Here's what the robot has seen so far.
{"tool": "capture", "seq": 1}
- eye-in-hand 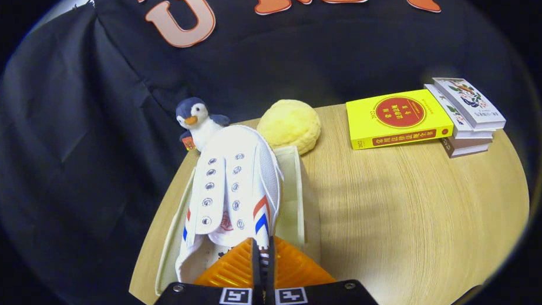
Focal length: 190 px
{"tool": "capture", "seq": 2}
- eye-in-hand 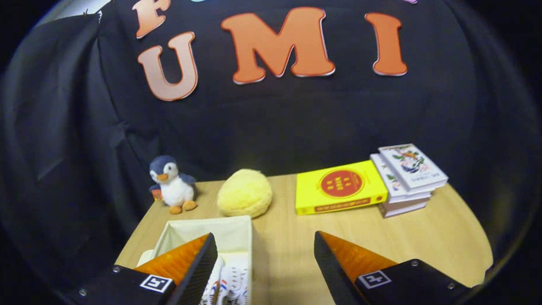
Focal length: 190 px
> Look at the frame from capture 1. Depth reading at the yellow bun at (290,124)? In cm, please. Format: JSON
{"answer_cm": 41.1}
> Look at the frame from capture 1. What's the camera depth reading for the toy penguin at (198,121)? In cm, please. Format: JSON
{"answer_cm": 50.1}
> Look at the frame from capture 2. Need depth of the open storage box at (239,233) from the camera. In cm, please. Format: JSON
{"answer_cm": 34.8}
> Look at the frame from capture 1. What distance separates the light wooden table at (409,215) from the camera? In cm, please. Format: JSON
{"answer_cm": 26.5}
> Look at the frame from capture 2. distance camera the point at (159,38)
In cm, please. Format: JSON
{"answer_cm": 55.8}
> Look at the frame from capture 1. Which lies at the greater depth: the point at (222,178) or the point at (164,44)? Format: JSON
{"answer": "point at (164,44)"}
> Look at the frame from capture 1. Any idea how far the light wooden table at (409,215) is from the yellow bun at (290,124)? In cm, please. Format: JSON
{"answer_cm": 32.3}
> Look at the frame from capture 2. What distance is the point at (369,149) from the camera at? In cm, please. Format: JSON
{"answer_cm": 69.0}
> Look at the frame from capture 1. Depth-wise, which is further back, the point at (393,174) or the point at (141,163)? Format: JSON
{"answer": "point at (141,163)"}
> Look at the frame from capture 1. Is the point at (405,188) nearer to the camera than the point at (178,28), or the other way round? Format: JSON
{"answer": "point at (405,188)"}
